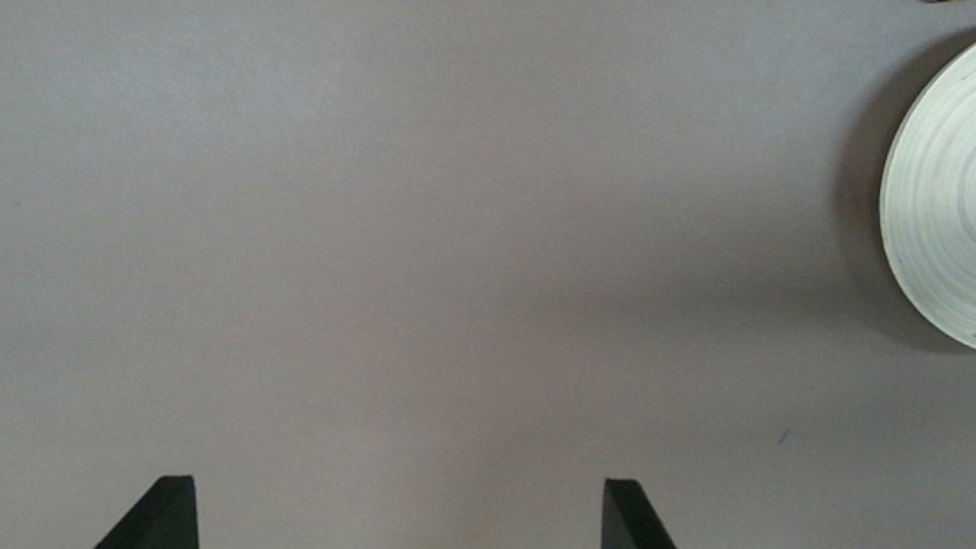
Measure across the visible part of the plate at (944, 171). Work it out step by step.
Physical size ~ 23.3 cm
Edges: (943, 70), (943, 331)
Size in the image = 331 - 70 = 261 px
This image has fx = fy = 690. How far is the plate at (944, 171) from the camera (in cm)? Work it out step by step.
Depth = focal length * physical size / size in the image = 690 * 23.3 / 261 = 61.6 cm
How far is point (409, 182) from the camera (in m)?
0.62
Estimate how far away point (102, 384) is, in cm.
65.5
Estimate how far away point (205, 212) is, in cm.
62.4
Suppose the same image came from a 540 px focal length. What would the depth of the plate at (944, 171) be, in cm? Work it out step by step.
Depth = focal length * physical size / size in the image = 540 * 23.3 / 261 = 48.2 cm
